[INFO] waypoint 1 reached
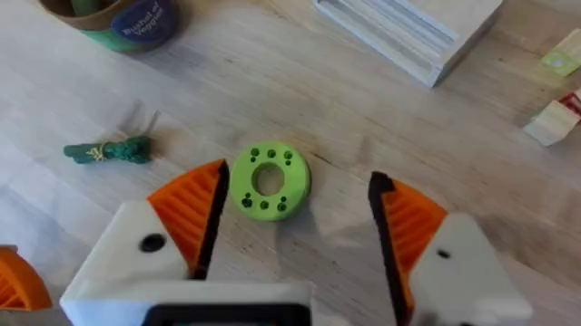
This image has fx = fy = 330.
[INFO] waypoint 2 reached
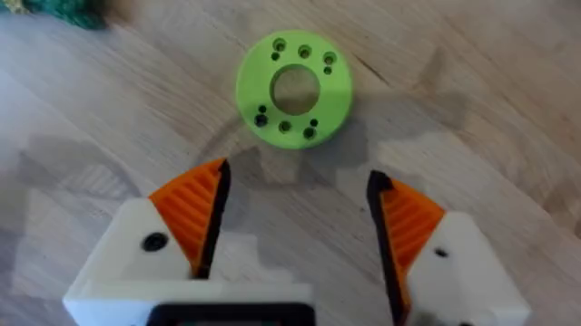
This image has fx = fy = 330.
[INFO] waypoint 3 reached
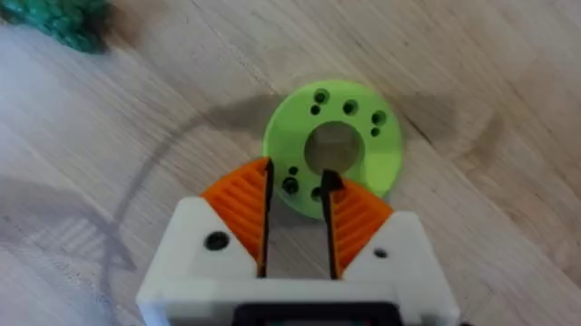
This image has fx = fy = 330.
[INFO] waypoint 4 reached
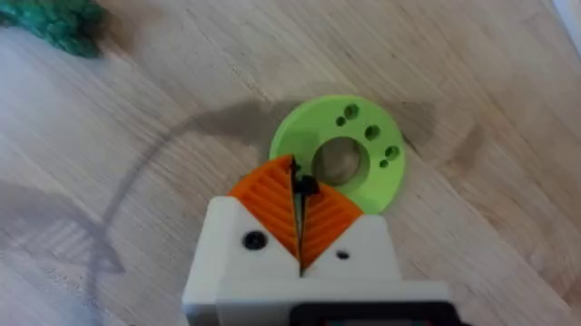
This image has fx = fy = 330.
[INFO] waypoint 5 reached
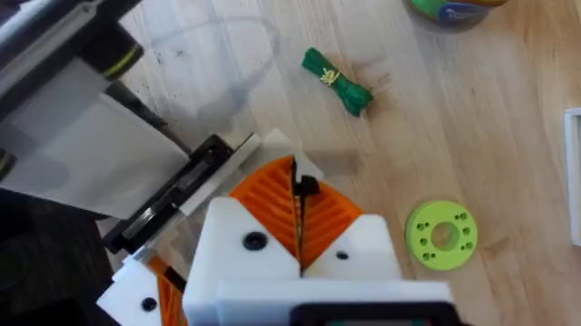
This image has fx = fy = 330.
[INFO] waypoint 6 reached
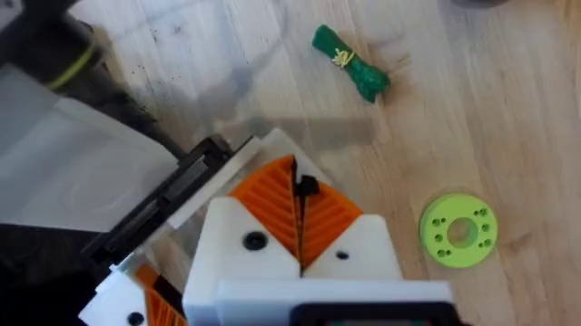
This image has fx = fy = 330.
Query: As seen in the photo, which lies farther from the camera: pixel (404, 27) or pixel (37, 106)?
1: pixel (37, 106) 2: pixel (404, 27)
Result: 2: pixel (404, 27)
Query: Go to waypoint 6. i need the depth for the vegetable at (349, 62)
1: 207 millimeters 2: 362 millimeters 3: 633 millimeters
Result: 2: 362 millimeters
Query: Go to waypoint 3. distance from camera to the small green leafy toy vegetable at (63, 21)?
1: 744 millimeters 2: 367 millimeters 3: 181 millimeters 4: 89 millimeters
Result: 3: 181 millimeters
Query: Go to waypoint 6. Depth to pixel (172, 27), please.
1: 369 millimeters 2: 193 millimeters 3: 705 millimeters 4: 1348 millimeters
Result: 1: 369 millimeters
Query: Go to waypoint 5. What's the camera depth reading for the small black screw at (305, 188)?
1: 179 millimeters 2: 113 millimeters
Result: 1: 179 millimeters
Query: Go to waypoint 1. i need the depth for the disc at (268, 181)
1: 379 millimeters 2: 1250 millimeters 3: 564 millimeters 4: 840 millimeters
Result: 1: 379 millimeters
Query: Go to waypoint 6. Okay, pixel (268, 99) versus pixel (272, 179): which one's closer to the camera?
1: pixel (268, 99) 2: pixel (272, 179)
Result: 2: pixel (272, 179)
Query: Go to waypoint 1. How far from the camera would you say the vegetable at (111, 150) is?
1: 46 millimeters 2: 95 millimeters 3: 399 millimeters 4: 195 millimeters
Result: 3: 399 millimeters
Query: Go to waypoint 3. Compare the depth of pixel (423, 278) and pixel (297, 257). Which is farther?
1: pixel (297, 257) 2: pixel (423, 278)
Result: 1: pixel (297, 257)
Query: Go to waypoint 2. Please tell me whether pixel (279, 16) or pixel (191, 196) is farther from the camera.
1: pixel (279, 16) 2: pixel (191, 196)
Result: 1: pixel (279, 16)
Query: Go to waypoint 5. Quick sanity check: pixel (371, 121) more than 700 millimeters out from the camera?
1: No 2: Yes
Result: 1: No
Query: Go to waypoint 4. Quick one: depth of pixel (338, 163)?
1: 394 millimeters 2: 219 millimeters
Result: 2: 219 millimeters
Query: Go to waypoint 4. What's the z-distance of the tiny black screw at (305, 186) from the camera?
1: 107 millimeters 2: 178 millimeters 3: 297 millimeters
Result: 2: 178 millimeters
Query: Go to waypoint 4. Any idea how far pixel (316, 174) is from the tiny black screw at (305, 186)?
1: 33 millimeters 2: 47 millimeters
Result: 2: 47 millimeters
